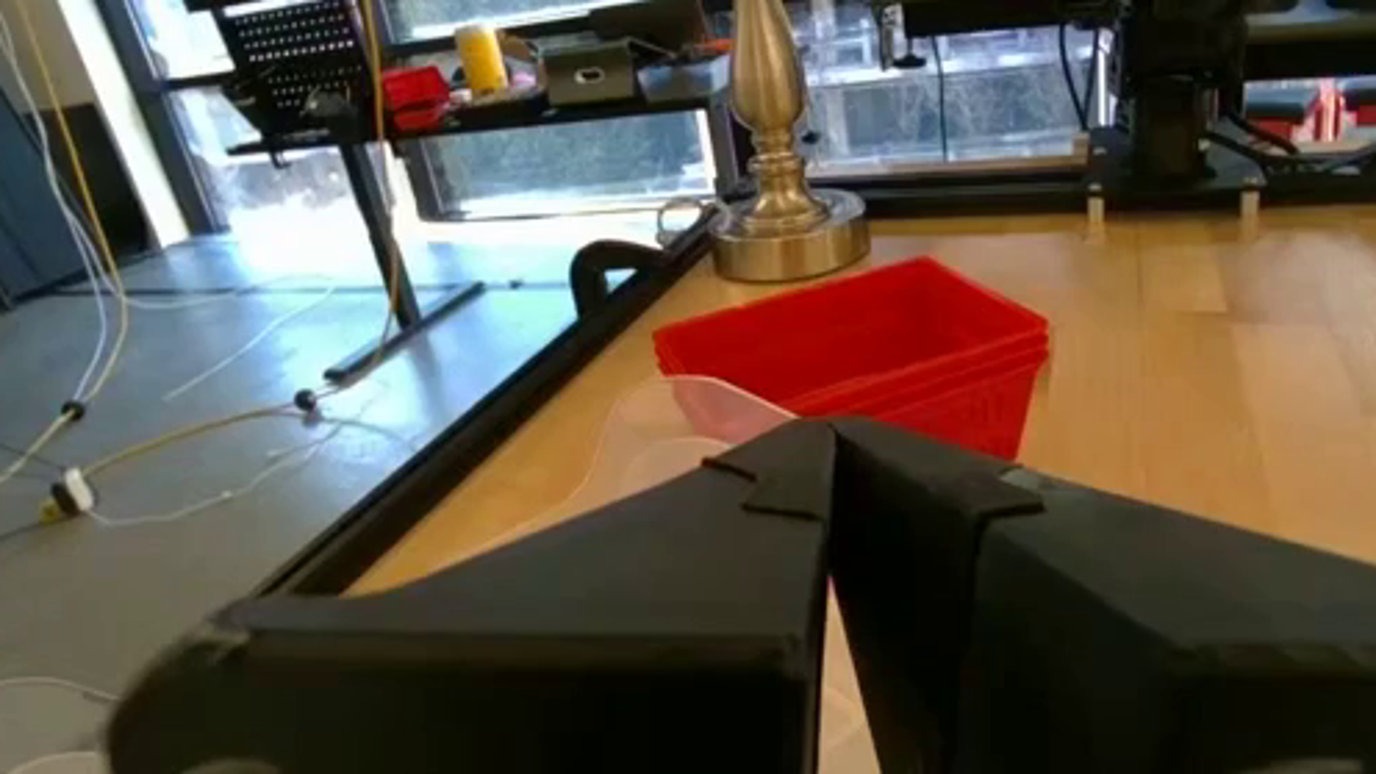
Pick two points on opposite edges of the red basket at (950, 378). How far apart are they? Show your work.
Actual span: about 15.0 cm
Edge pixels: (734, 309), (1036, 372)
Apparent span = sqrt((1036 - 734)^2 + (372 - 309)^2) = 309 px
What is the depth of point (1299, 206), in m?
0.696
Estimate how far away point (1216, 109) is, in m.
0.750
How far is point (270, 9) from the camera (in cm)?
235.2
